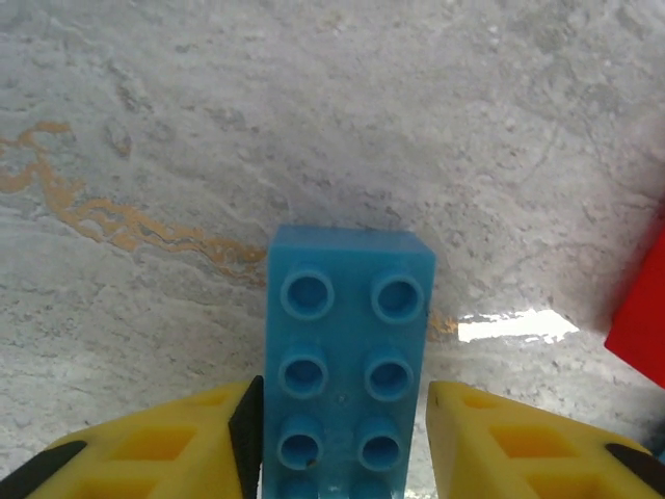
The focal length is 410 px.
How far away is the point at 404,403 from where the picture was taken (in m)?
0.085

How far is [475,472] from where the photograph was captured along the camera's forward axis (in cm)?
6.0

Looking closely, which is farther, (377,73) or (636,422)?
(636,422)

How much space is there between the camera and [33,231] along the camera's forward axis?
0.294 feet

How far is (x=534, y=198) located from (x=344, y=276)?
5.0 centimetres

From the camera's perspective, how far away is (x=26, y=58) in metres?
0.081

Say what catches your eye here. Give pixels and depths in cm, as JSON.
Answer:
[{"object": "light blue brick", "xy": [348, 312], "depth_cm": 7.9}, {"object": "table", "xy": [312, 125], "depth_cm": 8.7}, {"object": "red brick", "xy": [639, 312], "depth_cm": 9.5}]

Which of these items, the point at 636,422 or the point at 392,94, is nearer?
the point at 392,94

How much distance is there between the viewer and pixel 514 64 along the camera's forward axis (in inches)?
3.40

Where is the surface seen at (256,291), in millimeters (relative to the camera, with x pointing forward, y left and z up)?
(96, 19, -10)

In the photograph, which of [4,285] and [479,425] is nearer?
[479,425]

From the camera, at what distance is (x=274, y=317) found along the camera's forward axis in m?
0.078

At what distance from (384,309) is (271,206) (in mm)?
34

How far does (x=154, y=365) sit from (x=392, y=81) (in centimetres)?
8.6

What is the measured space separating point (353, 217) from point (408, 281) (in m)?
0.024

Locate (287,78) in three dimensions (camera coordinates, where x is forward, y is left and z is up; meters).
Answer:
(0.085, 0.010, 0.036)

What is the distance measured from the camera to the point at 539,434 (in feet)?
0.224

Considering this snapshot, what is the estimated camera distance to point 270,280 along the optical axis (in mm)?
77
